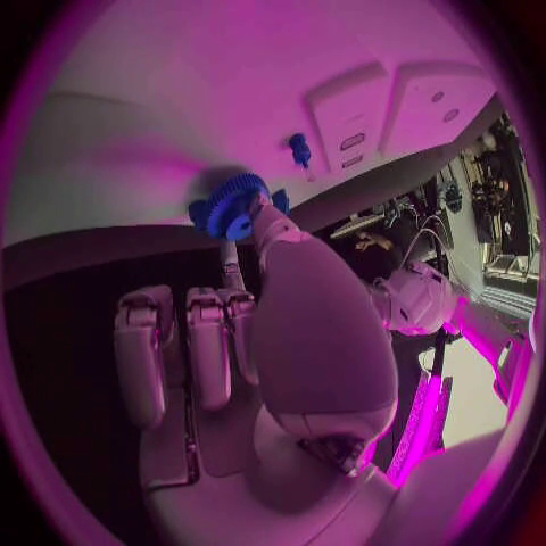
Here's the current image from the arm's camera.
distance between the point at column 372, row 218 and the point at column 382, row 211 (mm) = 128
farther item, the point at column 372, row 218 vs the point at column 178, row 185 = point at column 372, row 218
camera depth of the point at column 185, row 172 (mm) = 93
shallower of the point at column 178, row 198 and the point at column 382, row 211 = point at column 178, row 198
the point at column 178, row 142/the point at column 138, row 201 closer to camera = point at column 178, row 142
